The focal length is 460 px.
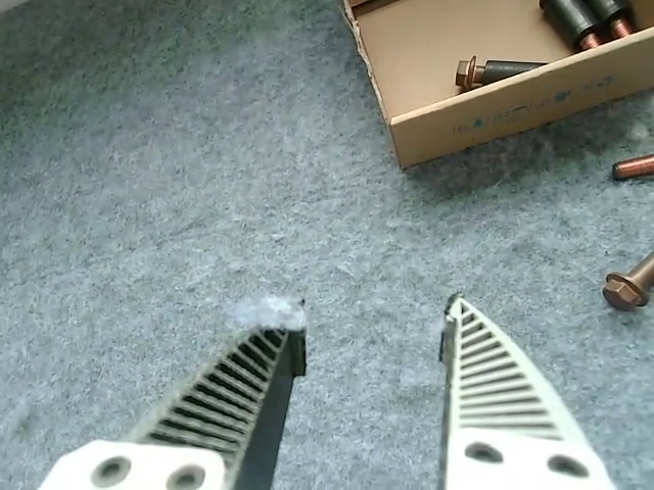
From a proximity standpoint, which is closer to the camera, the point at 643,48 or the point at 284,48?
the point at 643,48

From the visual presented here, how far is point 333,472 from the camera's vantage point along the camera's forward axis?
241 millimetres

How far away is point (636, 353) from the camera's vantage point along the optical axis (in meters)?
0.22

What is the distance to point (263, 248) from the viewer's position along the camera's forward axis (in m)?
0.29

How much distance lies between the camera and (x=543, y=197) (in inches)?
10.00

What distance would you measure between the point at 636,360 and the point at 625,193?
86mm

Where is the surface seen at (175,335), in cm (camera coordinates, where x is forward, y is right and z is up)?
(29.1, -9.5, -5.6)

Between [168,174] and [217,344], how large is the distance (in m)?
0.13

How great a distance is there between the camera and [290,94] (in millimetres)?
324

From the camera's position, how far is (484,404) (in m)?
0.09

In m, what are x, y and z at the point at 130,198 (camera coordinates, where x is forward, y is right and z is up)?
(0.335, -0.142, 0.034)

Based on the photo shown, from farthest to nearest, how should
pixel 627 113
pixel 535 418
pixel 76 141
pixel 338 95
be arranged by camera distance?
pixel 76 141, pixel 338 95, pixel 627 113, pixel 535 418

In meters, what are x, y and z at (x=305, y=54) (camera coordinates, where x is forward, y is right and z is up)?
(0.331, -0.016, 0.137)

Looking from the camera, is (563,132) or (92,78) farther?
(92,78)

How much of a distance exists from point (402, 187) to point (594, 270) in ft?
0.36

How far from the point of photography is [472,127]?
0.25 meters

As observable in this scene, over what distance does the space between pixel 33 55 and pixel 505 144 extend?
0.41m

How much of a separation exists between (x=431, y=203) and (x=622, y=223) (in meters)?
0.10

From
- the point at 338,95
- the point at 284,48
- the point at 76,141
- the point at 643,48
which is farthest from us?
the point at 76,141

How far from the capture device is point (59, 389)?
302 mm

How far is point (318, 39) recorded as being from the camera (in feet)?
1.09

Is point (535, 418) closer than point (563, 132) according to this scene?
Yes

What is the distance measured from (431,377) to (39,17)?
1.554 feet
